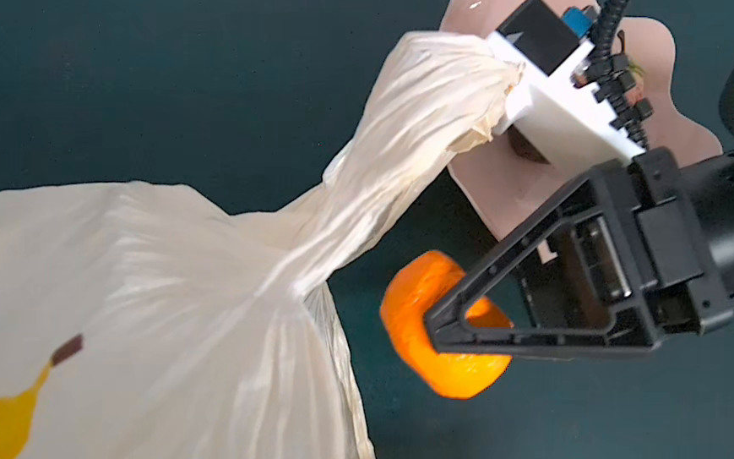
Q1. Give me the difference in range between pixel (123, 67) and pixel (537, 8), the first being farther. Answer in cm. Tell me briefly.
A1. by 8.1 centimetres

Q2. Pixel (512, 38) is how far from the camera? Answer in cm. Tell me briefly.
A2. Around 24.8 centimetres.

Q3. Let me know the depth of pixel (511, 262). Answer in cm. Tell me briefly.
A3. 21.5 centimetres, roughly.

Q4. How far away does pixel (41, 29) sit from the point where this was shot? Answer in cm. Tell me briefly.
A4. It's roughly 32.6 centimetres from the lens.

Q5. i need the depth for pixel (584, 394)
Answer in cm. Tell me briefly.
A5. Roughly 38.7 centimetres from the viewpoint.

